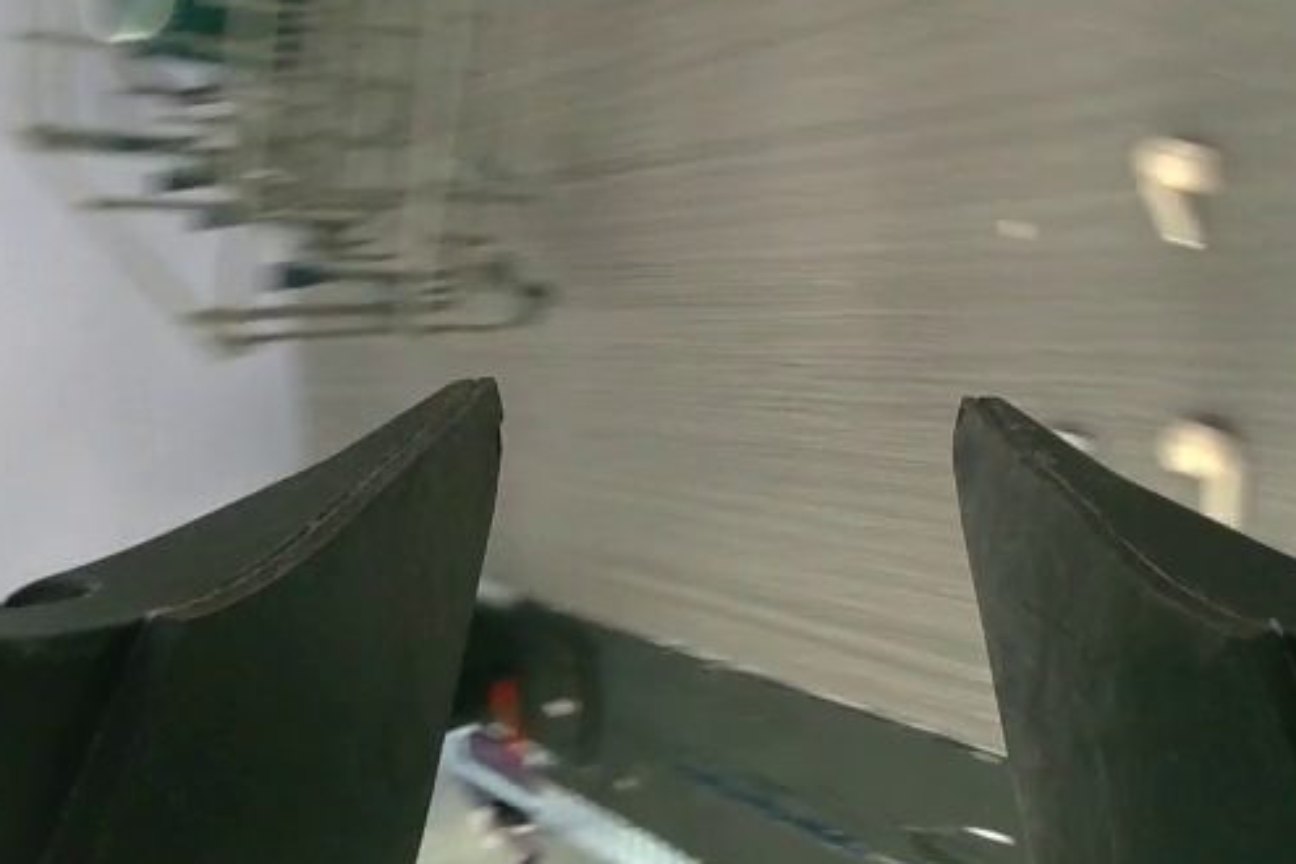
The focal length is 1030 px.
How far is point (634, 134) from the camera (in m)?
0.477
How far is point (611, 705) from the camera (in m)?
0.518
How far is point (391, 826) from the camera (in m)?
0.107
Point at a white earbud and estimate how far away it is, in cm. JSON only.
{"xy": [1195, 449], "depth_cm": 30.8}
